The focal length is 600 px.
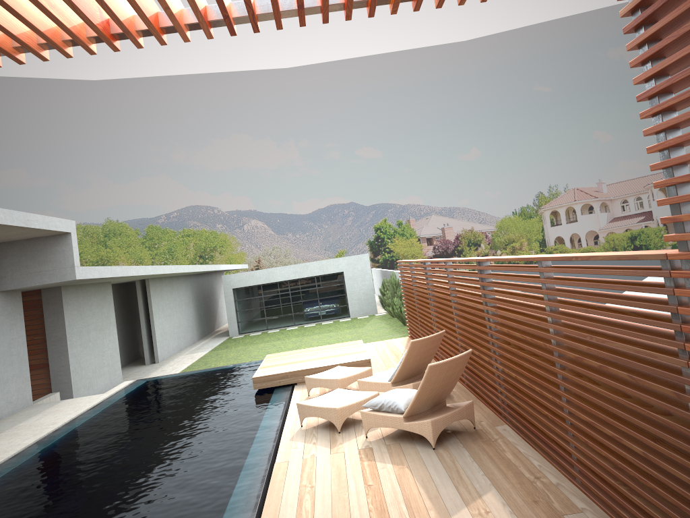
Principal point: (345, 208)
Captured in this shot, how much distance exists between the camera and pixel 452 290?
815 centimetres

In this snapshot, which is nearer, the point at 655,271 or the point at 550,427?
the point at 655,271

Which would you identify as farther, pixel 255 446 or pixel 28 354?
pixel 28 354

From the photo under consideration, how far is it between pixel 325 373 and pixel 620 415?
5.99 m

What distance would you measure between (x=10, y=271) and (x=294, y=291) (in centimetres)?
1658

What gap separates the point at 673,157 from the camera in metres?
2.76

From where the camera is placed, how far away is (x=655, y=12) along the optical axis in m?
2.67

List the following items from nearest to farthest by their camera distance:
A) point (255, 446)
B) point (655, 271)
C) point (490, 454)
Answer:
1. point (655, 271)
2. point (490, 454)
3. point (255, 446)

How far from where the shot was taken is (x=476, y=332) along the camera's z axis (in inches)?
274

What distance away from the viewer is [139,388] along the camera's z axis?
12.2 metres

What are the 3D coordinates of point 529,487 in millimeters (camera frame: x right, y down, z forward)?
(1425, 2142, 4586)

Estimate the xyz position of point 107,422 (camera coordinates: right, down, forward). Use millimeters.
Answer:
(-3724, 3346, 9336)

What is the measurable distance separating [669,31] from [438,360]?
813 cm

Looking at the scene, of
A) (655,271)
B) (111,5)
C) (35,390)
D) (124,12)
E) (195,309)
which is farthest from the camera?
(195,309)

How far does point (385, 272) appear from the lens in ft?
104

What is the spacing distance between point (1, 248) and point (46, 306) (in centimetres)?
306

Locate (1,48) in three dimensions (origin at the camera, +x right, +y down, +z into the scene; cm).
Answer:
(-151, -70, 261)

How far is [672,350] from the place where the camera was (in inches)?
121

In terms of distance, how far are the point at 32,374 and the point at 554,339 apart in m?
13.6

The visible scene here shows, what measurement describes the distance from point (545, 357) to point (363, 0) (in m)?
3.26

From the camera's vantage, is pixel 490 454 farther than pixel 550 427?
Yes

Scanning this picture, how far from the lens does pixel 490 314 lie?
6302 mm

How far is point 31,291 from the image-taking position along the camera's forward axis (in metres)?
14.4
